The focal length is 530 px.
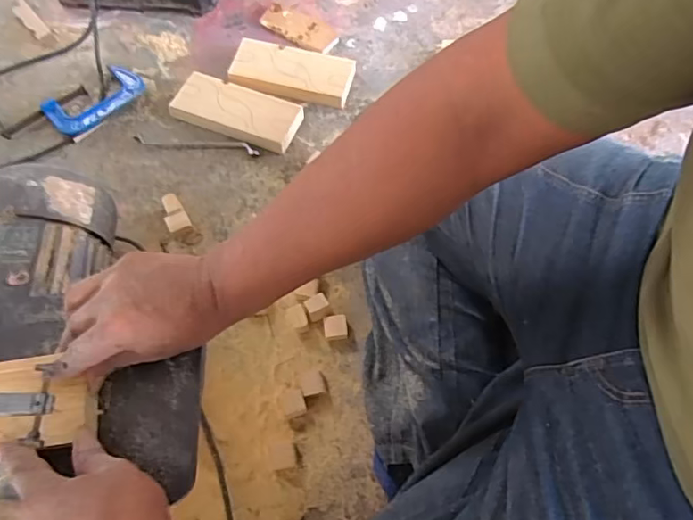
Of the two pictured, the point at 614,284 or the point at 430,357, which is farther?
the point at 430,357

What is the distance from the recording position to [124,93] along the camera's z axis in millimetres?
790

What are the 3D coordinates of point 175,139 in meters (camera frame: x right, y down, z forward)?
(-0.245, -0.172, 0.758)

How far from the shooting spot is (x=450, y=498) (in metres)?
0.40

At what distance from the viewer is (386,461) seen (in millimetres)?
556

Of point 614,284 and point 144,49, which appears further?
point 144,49

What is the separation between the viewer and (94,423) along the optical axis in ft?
1.36

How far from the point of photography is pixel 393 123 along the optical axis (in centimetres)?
33.6

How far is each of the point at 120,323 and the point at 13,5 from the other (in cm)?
75.9

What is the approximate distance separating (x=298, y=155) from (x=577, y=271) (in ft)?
1.44

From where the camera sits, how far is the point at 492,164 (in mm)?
330

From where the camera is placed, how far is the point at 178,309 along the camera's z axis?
406 millimetres

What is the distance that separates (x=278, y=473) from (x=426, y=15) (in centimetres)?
71.9

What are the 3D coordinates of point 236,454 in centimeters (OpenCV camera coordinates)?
(-12.1, 21.5, 58.8)

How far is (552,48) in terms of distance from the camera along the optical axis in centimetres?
26.3

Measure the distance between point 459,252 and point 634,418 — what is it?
218mm

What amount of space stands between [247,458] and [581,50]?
512mm

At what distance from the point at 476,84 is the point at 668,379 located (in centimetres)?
20.5

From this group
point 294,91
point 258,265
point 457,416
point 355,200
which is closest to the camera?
point 355,200

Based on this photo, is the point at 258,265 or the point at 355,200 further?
the point at 258,265

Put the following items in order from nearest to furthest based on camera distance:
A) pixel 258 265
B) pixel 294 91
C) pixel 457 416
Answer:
pixel 258 265, pixel 457 416, pixel 294 91

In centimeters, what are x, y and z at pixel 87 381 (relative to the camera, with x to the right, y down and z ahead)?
(-20.7, 9.7, 42.4)

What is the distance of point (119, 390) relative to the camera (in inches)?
17.59
